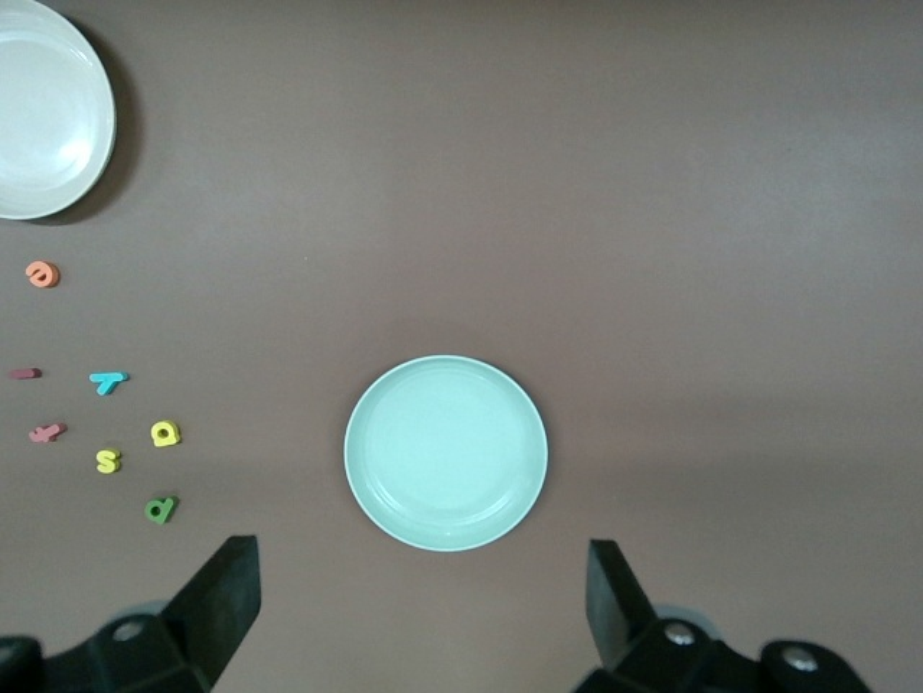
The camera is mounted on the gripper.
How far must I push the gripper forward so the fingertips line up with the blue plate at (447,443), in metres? 0.392
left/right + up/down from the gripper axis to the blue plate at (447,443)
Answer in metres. 0.003 left, 0.082 down
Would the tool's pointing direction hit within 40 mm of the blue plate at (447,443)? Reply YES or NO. NO
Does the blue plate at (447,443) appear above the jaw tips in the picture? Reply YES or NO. YES
